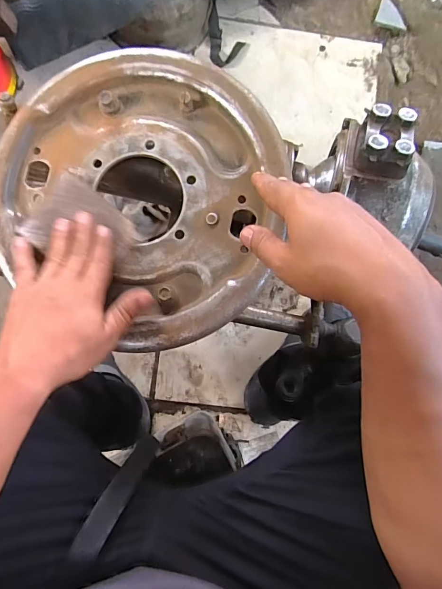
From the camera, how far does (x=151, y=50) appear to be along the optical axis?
39.2 cm

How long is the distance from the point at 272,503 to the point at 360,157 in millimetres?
335

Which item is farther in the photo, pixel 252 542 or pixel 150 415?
pixel 150 415

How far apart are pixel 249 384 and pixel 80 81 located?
530 mm

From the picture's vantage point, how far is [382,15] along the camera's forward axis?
809 mm

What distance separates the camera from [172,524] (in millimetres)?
335

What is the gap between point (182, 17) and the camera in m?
0.716

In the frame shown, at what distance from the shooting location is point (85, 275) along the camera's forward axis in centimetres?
35.1

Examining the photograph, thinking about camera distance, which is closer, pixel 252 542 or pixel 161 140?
pixel 252 542

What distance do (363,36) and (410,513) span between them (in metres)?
0.919

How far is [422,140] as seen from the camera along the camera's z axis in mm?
786

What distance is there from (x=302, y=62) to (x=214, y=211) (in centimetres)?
59.3

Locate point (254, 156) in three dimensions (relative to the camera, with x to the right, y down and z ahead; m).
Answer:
(0.034, -0.136, 0.383)

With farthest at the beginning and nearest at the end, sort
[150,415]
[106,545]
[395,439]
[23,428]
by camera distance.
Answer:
[150,415], [106,545], [23,428], [395,439]

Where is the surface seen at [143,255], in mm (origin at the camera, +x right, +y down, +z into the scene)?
(-79, -38, 383)

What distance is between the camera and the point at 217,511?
342mm

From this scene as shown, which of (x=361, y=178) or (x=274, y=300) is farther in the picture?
(x=274, y=300)

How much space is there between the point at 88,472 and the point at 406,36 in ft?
3.259

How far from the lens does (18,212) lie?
15.37 inches

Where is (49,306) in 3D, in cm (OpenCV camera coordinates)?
(-14.4, 1.1, 31.5)

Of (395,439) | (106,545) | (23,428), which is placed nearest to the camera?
(395,439)

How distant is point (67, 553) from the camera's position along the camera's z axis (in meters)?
0.307

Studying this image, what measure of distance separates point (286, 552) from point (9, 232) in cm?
39.7
